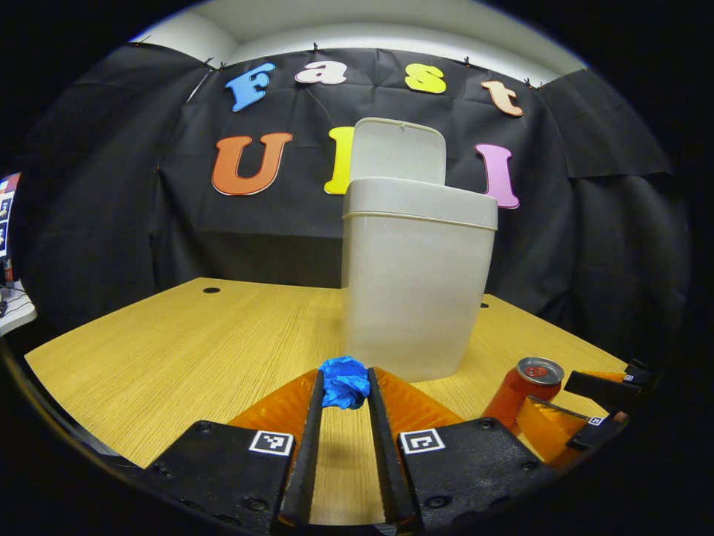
**Question:** Estimate the camera's range to pixel [336, 164]. [centimetres] No need to be exact.
**Answer:** Its depth is about 71 cm.

**Question:** So how far away from us is the wooden desktop at [187, 351] in this picture? [centimetres] No need to be exact.
**Answer:** Somewhere near 29 cm.

**Question:** Depth reading at the garbage bin at [418, 279]? [centimetres] No need to be exact.
**Answer:** I'd estimate 26 cm.

**Question:** Which would the camera see as farther away: the pop can at [525, 385] or pixel [352, 126]?
**Answer:** Pixel [352, 126] sits farther back.

**Question:** Which of pixel [288, 270] and the blue crumpled paper at [343, 381] is at the greater distance from the camera?
**Answer:** It's pixel [288, 270].

**Question:** Where along the depth axis is pixel [187, 365], counting from the camera? [centimetres] No need to be exact.
**Answer:** Around 25 cm.

**Question:** What's the camera-distance offset of pixel [291, 204] beyond pixel [233, 360]? [centimetres] No need to be exact.
**Answer:** 42 cm, approximately.

**Question:** How far off is pixel [368, 335] from whoever took this picture? [centimetres] No need to be exact.
**Answer:** Depth: 28 cm.

